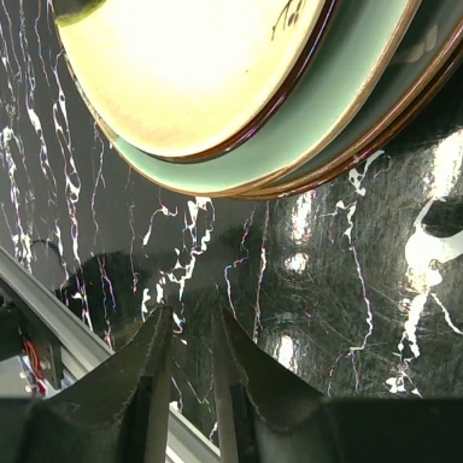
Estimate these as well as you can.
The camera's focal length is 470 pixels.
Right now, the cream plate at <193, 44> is 3.7in from the gripper tips.
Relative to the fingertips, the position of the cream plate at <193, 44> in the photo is higher.
